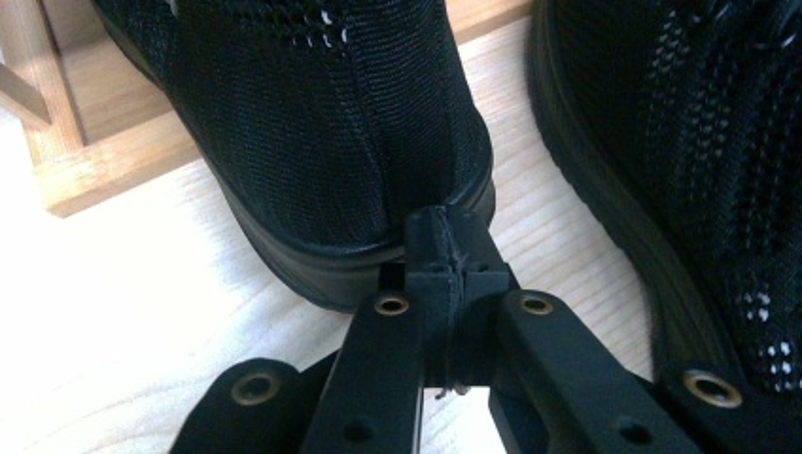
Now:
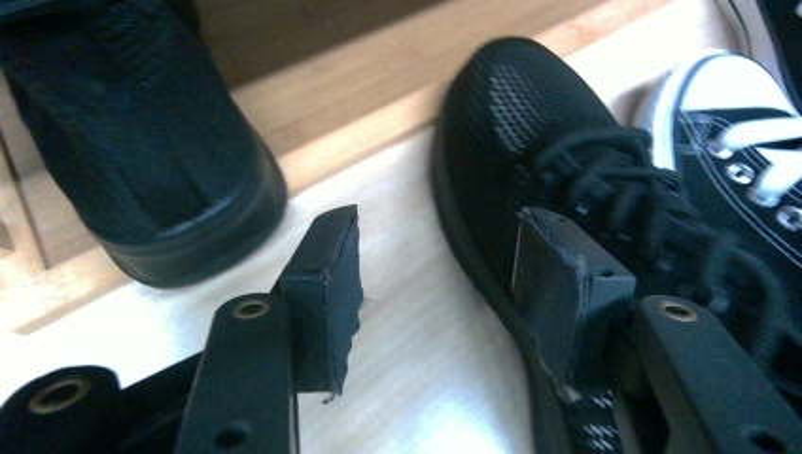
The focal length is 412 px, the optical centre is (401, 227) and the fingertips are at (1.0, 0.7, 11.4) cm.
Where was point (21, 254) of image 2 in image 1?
[59, 128]
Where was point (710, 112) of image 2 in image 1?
out of view
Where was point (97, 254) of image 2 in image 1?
[139, 132]
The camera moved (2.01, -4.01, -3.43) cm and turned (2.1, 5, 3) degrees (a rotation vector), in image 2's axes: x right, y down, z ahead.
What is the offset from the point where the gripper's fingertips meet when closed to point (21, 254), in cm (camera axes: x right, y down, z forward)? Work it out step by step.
Same point in image 1: (59, 128)
Lens distortion: small
With the camera's turn undone = (59, 128) rotated by (-2.1, -5, -3) degrees = (-8, 157)
Shift in y = 157 - 254 = -97 px
Pixels from centre = 157 - 227 = -70 px
Depth = (focal length * move down - pixels from centre * move ahead) / shift = (412 * (-4.01) - (-70) * (-3.43)) / (-97) = (-1652.12 - 240.1) / (-97) = -1892.22 / (-97) = 19.5 cm
Right of the camera: about -18.2 cm
Down from the camera: about 1.3 cm
Offset = (right, down, depth) - fingertips = (-18.2, 1.3, 19.5) - (1.0, 0.7, 11.4) = (-19.2, 0.6, 8.1) cm
Between the fingers? no
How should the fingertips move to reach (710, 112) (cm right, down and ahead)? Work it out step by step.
Same point in image 1: out of view, so can't triangulate
Depth: about 21.5 cm
Right of the camera: about 16.3 cm
Down from the camera: about -6.1 cm
Offset = (right, down, depth) - fingertips = (16.3, -6.1, 21.5) - (1.0, 0.7, 11.4) = (15.3, -6.8, 10.1) cm
Between the fingers? no
